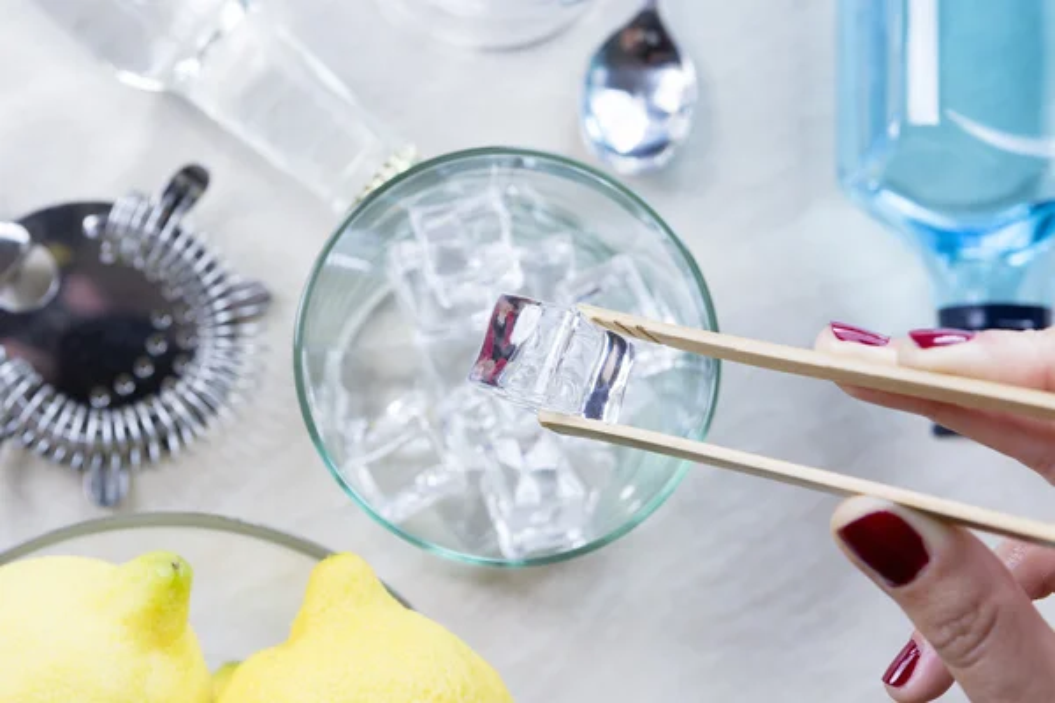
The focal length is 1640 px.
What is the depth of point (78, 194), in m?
0.38
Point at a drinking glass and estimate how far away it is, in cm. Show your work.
Location: (438, 348)
Edge pixels: (470, 559), (516, 152)
Size in pixels = sqrt((516 - 470)**2 + (559 - 152)**2) = 410 px
Real size ~ 9.2 cm
Distance from the camera = focal length * real size / size in pixels = 1640 * 9.2 / 410 = 36.8 cm
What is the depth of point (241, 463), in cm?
37.0
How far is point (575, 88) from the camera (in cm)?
37.9
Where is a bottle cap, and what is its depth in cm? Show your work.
Location: (990, 322)
Edge pixels: (934, 426), (1041, 306)
Size in pixels = sqrt((1041 - 934)**2 + (426 - 306)**2) = 161 px
Real size ~ 3.4 cm
Distance from the camera = focal length * real size / size in pixels = 1640 * 3.4 / 161 = 34.6 cm
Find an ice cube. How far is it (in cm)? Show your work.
Location: (552, 359)
Edge pixels: (484, 338), (625, 384)
Size in pixels = sqrt((625 - 484)**2 + (384 - 338)**2) = 148 px
Real size ~ 2.6 cm
Distance from the camera = focal length * real size / size in pixels = 1640 * 2.6 / 148 = 28.8 cm
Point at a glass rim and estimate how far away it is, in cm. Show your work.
Location: (596, 181)
Edge pixels: (456, 153), (544, 565)
Size in pixels = sqrt((544 - 456)**2 + (565 - 153)**2) = 421 px
Real size ~ 8.9 cm
Distance from the camera = focal length * real size / size in pixels = 1640 * 8.9 / 421 = 34.7 cm
